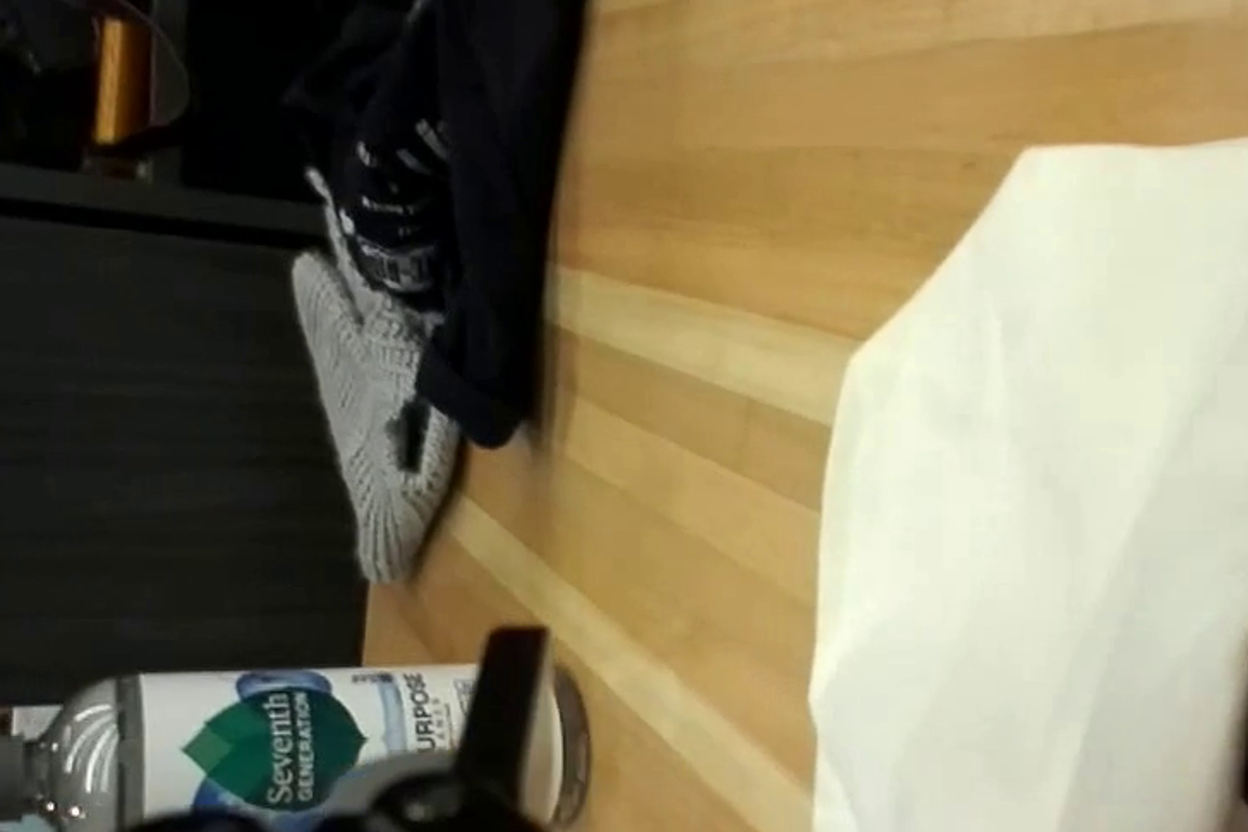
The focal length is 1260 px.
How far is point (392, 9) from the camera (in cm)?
59.0
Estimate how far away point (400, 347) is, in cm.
65.4
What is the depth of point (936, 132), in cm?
32.7
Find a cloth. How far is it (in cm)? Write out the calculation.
Location: (397, 443)
Edge pixels: (349, 257), (420, 547)
Apparent span = √((420 − 349)² + (547 − 257)²) = 299 px
Physical span ≈ 16.3 cm
Distance from the camera = focal length × physical span / apparent span = 1260 × 16.3 / 299 = 68.7 cm
